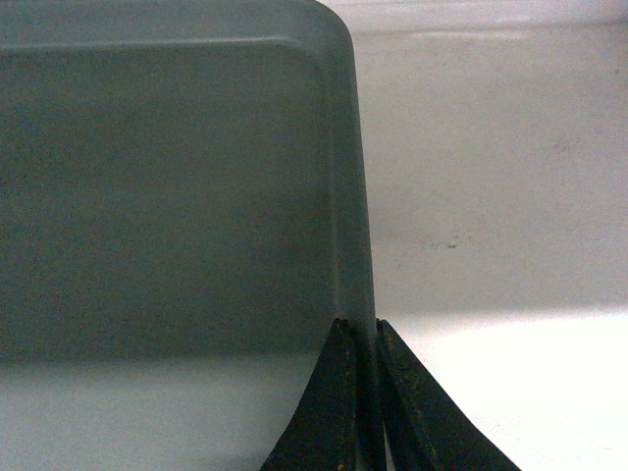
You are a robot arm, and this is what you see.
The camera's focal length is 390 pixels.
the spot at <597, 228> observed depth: 7.7 in
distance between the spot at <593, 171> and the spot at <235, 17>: 7.9 in
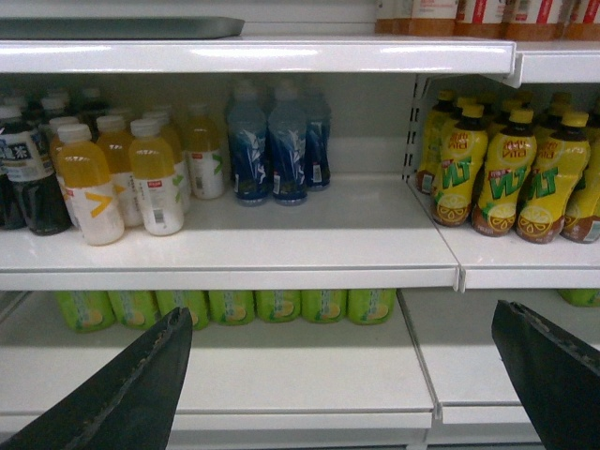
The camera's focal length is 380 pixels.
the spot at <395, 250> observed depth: 23.4 in
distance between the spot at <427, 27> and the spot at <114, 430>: 23.5 in
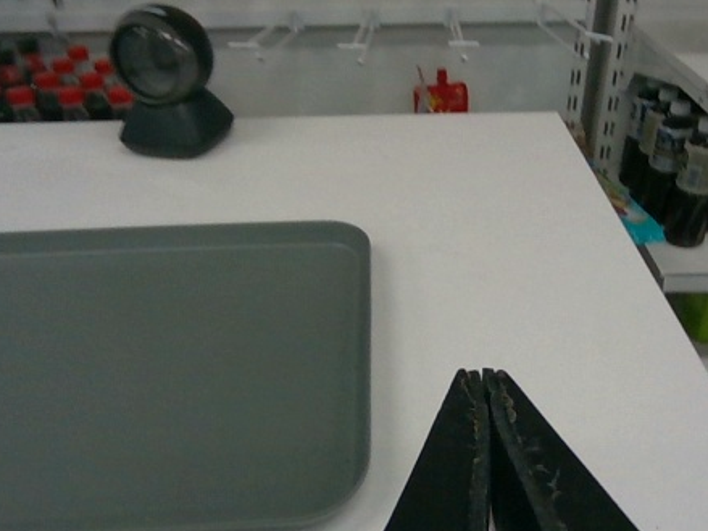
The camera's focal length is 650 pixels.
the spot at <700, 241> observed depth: 39.7 in
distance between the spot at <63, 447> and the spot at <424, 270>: 9.9 in
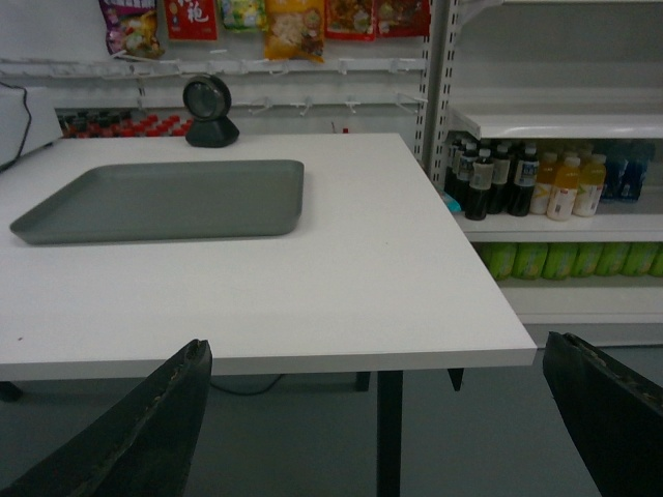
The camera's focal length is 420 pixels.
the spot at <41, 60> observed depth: 49.2 in
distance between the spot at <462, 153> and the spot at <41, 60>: 51.2 in
